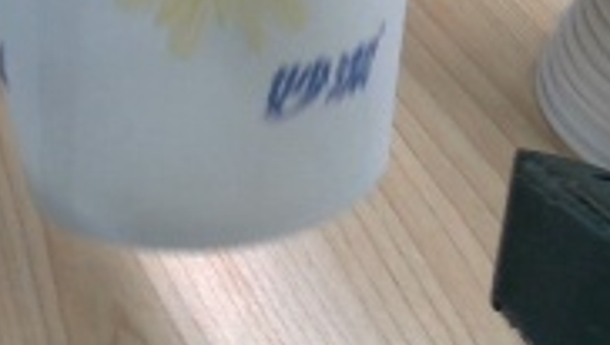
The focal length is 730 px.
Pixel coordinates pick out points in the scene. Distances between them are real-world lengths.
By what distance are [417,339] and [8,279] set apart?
0.10 meters

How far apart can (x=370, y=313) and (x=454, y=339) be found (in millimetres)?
19

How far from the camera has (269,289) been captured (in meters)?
0.18

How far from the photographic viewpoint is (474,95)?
0.762 feet

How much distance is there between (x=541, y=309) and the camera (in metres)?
0.09

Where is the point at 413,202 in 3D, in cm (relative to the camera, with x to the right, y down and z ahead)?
(2.7, 0.8, 20.3)

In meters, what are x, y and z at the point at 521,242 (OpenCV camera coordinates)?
(0.025, 0.008, 0.096)

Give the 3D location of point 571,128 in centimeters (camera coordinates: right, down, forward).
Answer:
(7.2, -1.2, 22.1)

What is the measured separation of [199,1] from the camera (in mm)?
80

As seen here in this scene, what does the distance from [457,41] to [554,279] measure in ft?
0.54

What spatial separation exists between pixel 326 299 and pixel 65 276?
0.06 metres

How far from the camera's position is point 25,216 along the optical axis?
7.02 inches

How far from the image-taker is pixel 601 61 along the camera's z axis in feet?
0.68

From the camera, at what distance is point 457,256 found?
195 millimetres

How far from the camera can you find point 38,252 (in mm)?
173

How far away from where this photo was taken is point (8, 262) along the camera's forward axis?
17.0 centimetres
